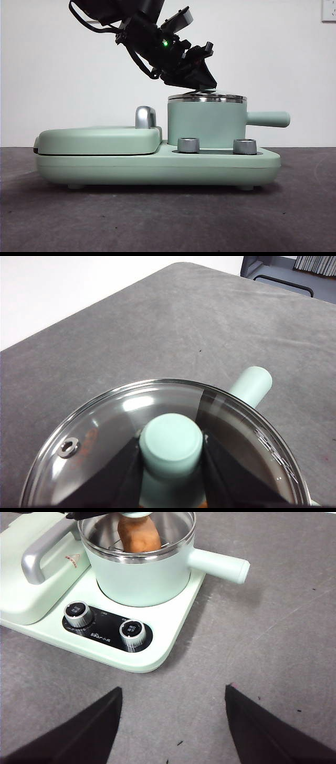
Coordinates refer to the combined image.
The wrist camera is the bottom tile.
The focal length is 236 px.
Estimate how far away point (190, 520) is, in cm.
32.7
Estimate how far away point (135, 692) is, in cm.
33.8
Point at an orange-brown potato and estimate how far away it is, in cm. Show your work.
Location: (139, 535)
Opposite edges: (118, 532), (158, 532)
Size in the image = 158 - 118 = 40 px
True size ≈ 5.9 cm
Distance = focal length · true size / size in the image = 236 · 5.9 / 40 = 34.8 cm
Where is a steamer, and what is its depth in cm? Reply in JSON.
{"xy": [142, 577], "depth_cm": 30.7}
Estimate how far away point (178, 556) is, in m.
0.306
